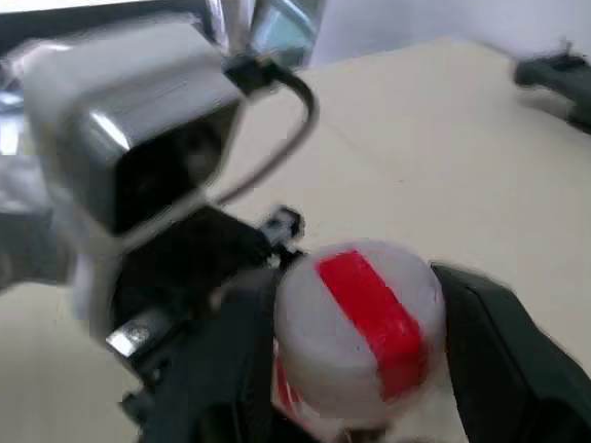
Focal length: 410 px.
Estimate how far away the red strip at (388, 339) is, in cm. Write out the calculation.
True span ≈ 3.4 cm
Edge pixels: (344, 252), (413, 387)
Span in the image = √((413 - 344)² + (387 - 252)²) = 152 px
Depth = focal length · true span / span in the image = 410 · 3.4 / 152 = 9.2 cm
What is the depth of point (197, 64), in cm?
9.6
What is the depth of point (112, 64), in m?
0.089
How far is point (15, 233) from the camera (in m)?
0.164
